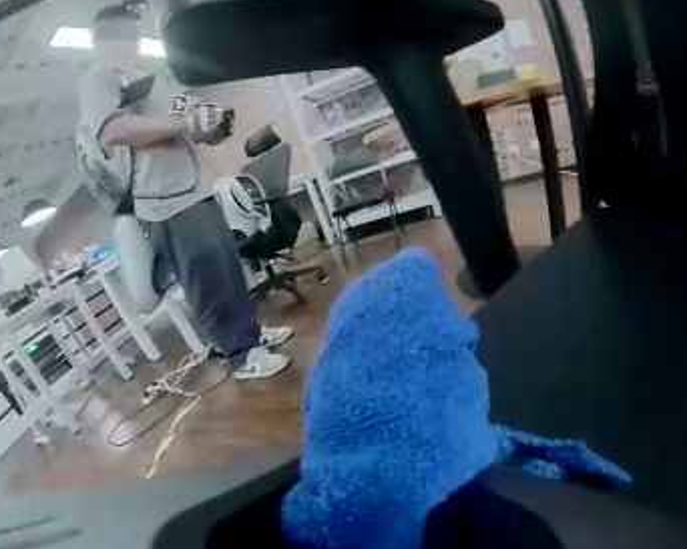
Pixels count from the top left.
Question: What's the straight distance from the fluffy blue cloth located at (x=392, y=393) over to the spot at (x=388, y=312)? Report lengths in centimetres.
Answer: 2.2 centimetres.

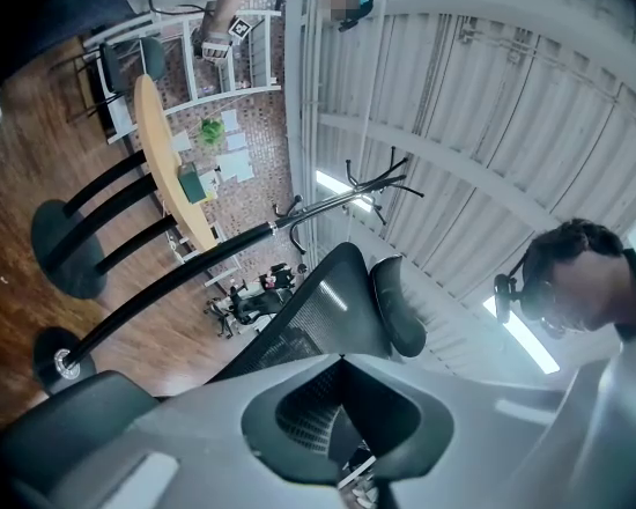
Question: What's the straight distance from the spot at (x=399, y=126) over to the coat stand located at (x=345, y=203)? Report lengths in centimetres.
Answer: 188.8 centimetres.

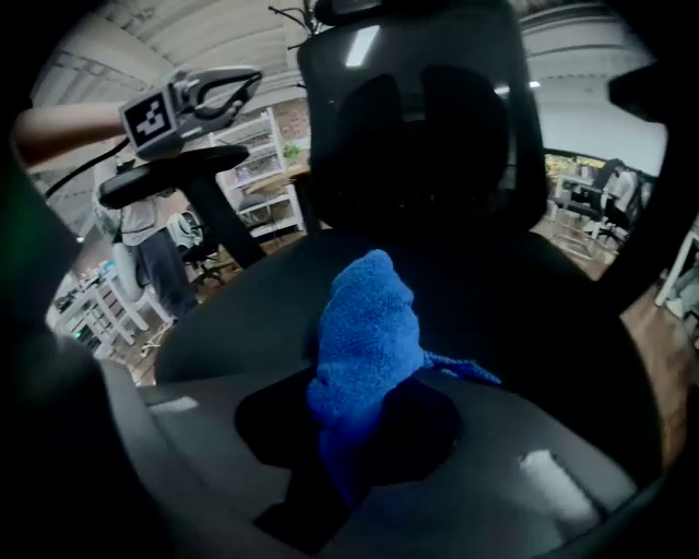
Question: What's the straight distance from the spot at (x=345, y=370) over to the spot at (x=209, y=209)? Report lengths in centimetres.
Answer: 31.8 centimetres.

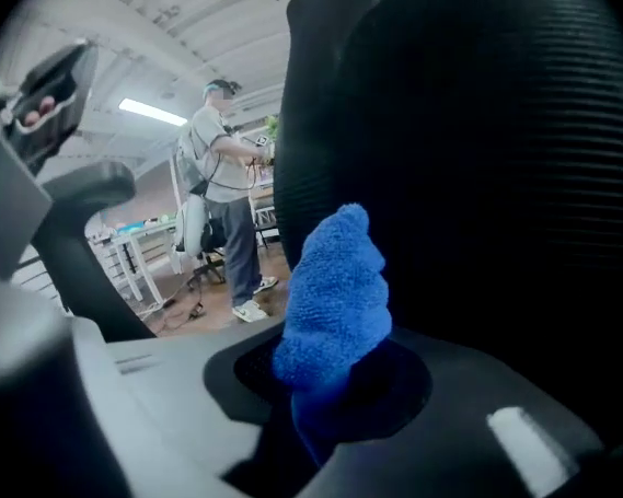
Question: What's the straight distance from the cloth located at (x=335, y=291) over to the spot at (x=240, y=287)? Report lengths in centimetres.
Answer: 108.9 centimetres.

